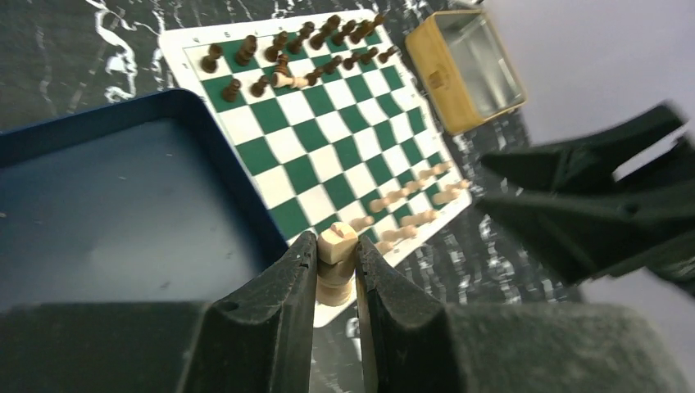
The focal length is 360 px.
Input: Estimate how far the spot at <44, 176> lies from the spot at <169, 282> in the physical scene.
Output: The distance is about 122mm.
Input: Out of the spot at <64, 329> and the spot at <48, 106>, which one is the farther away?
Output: The spot at <48, 106> is the farther one.
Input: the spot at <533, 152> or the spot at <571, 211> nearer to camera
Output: It's the spot at <571, 211>.
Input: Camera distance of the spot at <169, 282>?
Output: Somewhere near 294mm.
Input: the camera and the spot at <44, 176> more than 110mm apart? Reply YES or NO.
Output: YES
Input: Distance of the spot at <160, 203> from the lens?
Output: Approximately 305mm.
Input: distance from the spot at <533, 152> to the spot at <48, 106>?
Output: Somewhere around 376mm.
